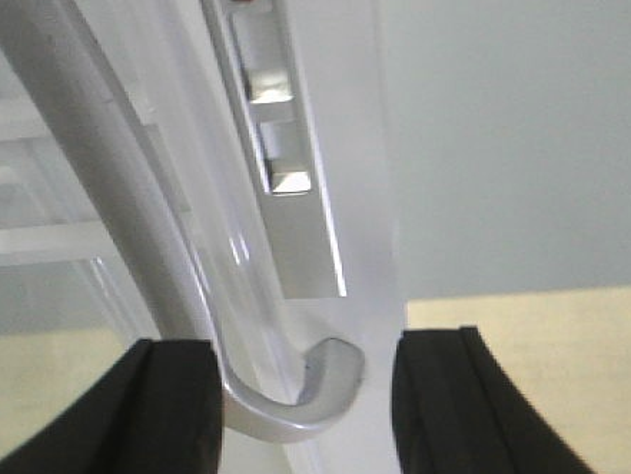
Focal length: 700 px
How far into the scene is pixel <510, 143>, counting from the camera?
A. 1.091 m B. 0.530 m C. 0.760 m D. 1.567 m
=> D
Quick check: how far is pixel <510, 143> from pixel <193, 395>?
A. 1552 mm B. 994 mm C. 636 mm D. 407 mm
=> A
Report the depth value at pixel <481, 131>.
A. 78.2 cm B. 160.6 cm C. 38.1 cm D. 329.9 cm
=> B
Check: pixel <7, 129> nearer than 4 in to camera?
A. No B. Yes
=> A
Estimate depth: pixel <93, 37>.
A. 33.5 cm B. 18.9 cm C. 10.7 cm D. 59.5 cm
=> B
